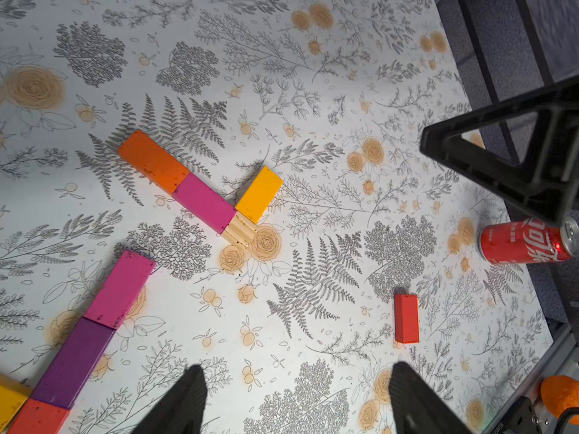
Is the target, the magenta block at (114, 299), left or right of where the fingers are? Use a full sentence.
For alignment with the magenta block at (114, 299), the direction of travel is left.

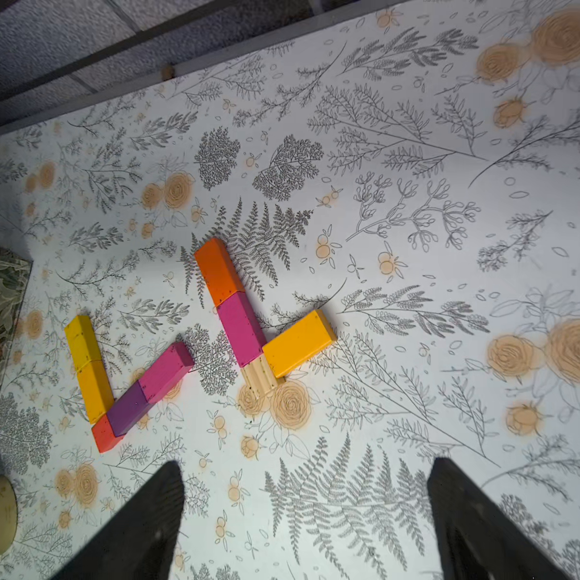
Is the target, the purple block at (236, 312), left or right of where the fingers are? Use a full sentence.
For alignment with the purple block at (236, 312), the direction of travel is left.

